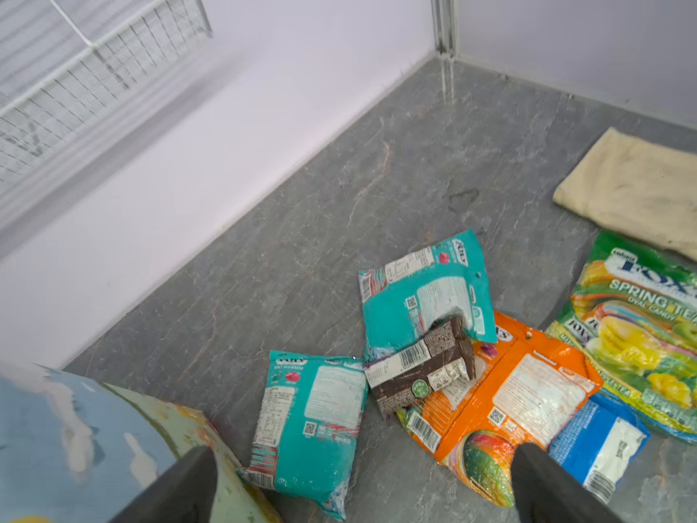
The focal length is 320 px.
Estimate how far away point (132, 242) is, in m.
0.548
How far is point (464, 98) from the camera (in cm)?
56.7
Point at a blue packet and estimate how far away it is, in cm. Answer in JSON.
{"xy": [602, 447], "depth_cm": 27.2}
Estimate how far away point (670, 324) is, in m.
0.282
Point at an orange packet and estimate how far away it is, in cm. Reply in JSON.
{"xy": [508, 397], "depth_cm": 29.1}
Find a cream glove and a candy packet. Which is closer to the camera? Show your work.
Cream glove: pixel (687, 208), depth: about 34.6 cm
Candy packet: pixel (657, 327), depth: about 28.4 cm
Depths: 28.4 < 34.6
Closer to the camera: candy packet
